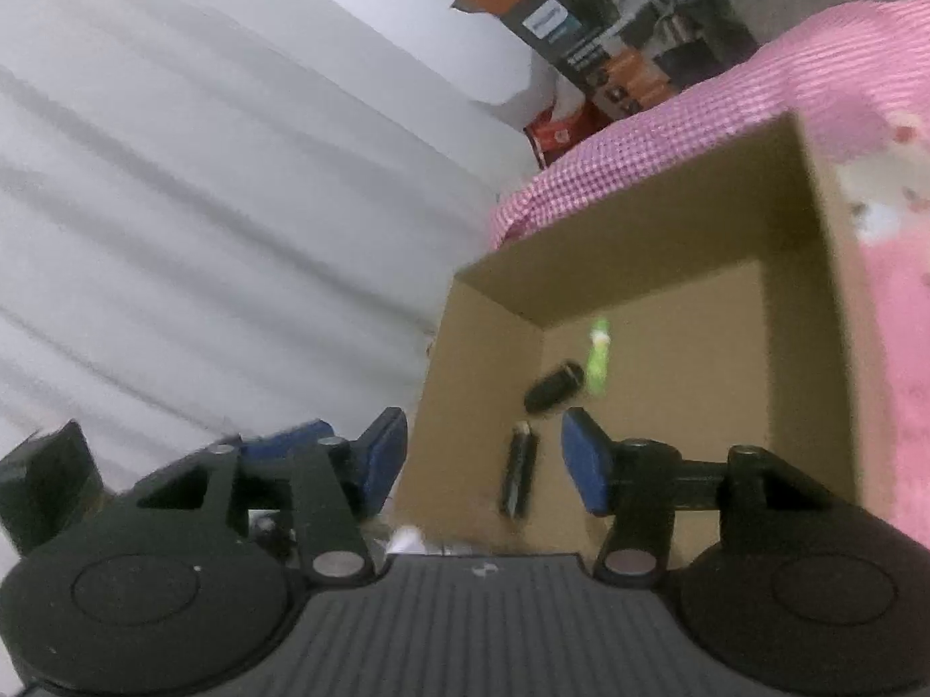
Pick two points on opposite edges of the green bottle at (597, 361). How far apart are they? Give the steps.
Real size ≈ 6.7 cm
Opposite edges: (593, 396), (603, 317)
Size in the image = √((603 - 593)² + (396 - 317)²) = 80 px
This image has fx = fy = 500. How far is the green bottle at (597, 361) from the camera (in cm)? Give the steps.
Depth = focal length × real size / size in the image = 500 × 6.7 / 80 = 41.9 cm
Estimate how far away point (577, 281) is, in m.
0.417
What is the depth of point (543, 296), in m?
0.448
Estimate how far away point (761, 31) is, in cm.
108.6
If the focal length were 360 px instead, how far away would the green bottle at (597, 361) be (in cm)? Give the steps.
Depth = focal length × real size / size in the image = 360 × 6.7 / 80 = 30.1 cm
